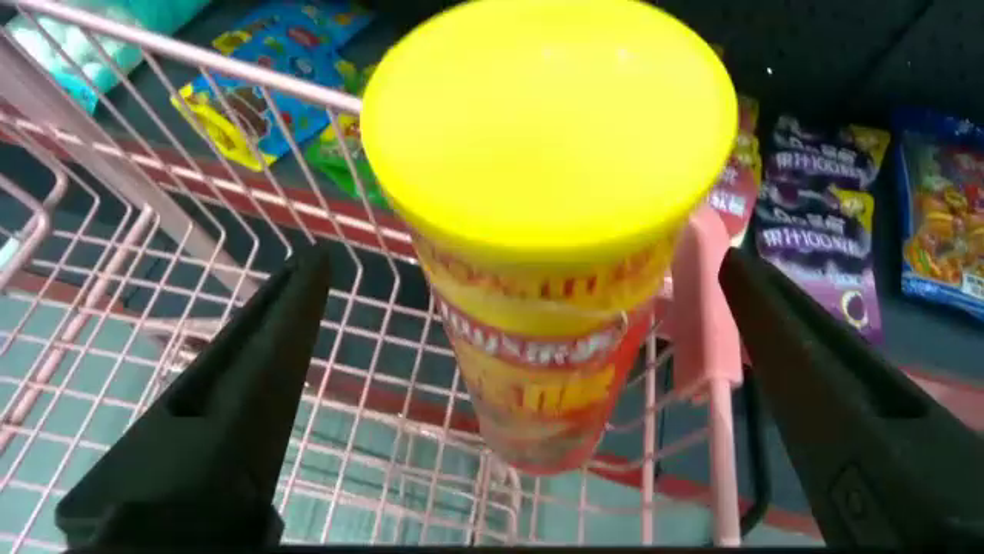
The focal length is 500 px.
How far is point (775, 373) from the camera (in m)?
0.102
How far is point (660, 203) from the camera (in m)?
0.082
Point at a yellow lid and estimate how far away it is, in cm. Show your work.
Location: (551, 105)
Edge pixels: (362, 131), (734, 131)
Span in pixels = 734 − 362 = 372 px
True span ≈ 6.8 cm
Depth = focal length × true span ÷ span in pixels = 500 × 6.8 ÷ 372 = 9.1 cm
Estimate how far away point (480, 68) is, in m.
0.097
